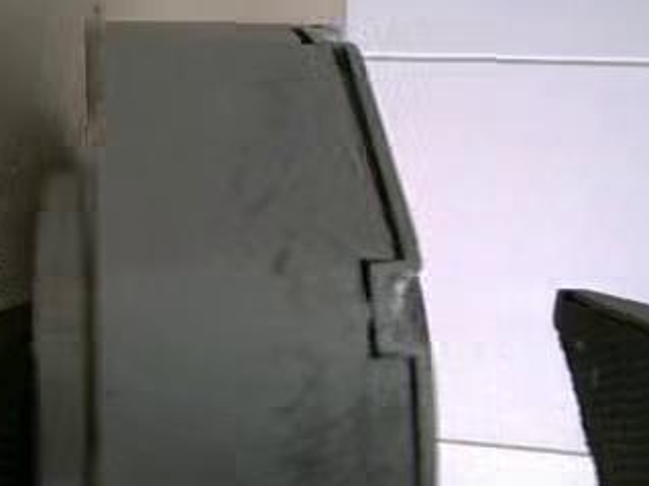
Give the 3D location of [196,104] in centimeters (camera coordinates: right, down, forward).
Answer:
(-1.4, -1.5, 8.8)

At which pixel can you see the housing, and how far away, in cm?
(214,367), 7.0 cm

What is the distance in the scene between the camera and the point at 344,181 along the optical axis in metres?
0.084

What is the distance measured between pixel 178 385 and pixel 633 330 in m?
0.049

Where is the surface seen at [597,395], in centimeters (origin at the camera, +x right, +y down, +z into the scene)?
(3.2, 1.8, 9.7)

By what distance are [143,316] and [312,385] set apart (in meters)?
0.016

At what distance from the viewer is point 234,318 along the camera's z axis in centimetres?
7.3

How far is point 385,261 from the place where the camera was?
7.9cm

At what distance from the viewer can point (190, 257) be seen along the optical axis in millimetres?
74

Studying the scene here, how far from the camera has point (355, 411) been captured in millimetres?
73

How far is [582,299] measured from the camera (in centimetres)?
10.2

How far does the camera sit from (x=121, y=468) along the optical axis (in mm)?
66

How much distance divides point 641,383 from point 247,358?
0.042 m

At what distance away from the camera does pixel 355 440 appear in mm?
72
